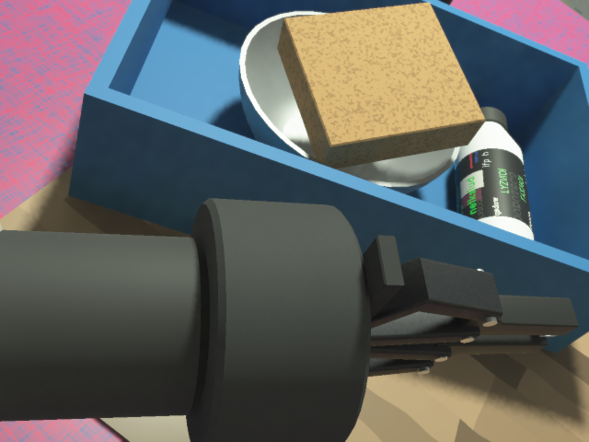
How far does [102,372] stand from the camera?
0.18 metres

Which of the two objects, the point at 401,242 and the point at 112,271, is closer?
the point at 112,271

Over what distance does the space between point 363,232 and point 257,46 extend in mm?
142

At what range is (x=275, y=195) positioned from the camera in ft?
1.08

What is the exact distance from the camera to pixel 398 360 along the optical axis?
0.821ft

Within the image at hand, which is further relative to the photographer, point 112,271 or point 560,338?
point 560,338

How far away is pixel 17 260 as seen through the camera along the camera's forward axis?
17.9 centimetres

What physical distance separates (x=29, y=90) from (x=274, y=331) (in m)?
0.28

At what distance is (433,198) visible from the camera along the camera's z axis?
0.45 metres

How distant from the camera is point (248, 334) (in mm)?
174

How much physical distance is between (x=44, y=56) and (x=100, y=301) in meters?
0.28

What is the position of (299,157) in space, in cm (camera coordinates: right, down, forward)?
(0.2, -3.0, 31.8)

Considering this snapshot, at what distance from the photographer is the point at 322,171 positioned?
31.8cm

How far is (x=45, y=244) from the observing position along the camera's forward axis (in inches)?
7.32

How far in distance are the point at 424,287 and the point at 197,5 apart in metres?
0.34

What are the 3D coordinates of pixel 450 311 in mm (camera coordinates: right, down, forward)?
(47, 27, 201)

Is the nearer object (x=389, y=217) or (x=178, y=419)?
(x=178, y=419)

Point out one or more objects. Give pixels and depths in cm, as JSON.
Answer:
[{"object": "box", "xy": [377, 84], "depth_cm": 35.8}]
